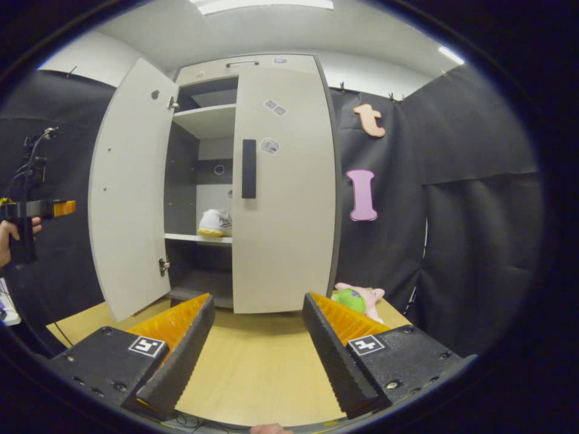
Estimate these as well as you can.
Prompt: dist the shoe seen at <216, 223> to the plush toy seen at <357, 299>, in centimetres? Number only.
Response: 59.3

Prompt: Please give distance of point <368, 229> from point <236, 308>. I need it in centimetres. Number only.
Response: 86.7

Prompt: Depth to the shoe seen at <216, 223>, please. I need it in centimetres. Number only.
Response: 47.1

